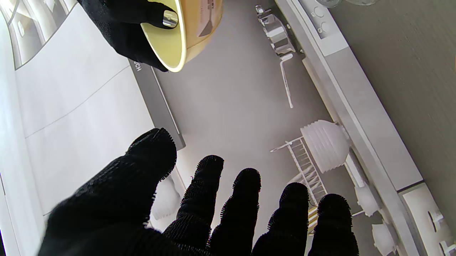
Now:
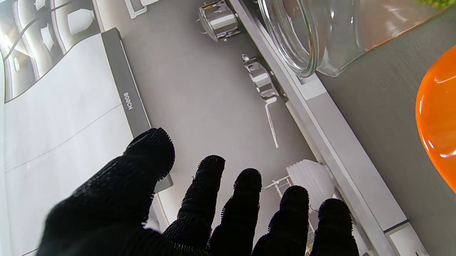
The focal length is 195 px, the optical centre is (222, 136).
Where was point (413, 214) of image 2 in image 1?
[429, 175]
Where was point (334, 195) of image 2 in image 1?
[348, 156]
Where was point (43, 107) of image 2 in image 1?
[53, 72]
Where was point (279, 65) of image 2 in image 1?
[296, 16]
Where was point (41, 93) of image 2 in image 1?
[49, 58]
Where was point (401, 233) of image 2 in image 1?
[415, 193]
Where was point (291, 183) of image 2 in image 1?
[304, 144]
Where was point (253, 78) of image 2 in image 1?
[267, 33]
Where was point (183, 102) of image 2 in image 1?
[193, 62]
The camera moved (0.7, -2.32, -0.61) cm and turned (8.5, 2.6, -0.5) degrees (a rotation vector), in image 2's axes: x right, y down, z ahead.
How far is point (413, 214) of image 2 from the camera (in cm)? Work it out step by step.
In image 1: (429, 175)
Lens distortion: too large to triangulate
Depth ≈ 36.5 cm
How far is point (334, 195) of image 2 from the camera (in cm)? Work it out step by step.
In image 1: (348, 156)
Lens distortion: small
Without the rotation = (348, 156) rotated by (-8.5, -2.6, 0.5) degrees = (339, 186)
Shift in y = 186 - 195 = -9 px, too small to triangulate
Depth ≈ 42.0 cm
